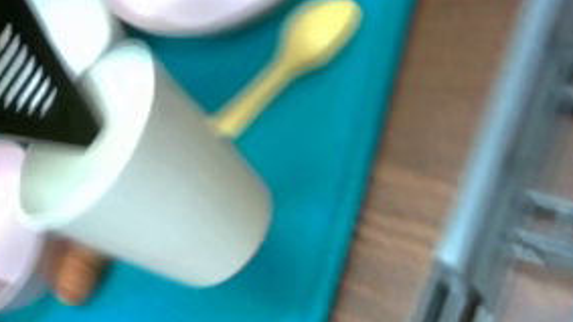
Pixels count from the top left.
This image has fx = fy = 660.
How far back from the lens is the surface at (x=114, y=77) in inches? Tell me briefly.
Roughly 9.7 inches from the viewpoint.
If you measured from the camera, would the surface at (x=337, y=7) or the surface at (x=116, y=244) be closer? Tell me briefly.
It's the surface at (x=116, y=244).
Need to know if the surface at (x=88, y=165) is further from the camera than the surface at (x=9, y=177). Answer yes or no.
no
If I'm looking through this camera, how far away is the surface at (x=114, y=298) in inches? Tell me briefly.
Depth: 15.4 inches.
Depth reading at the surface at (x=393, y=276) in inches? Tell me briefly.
I'd say 13.5 inches.
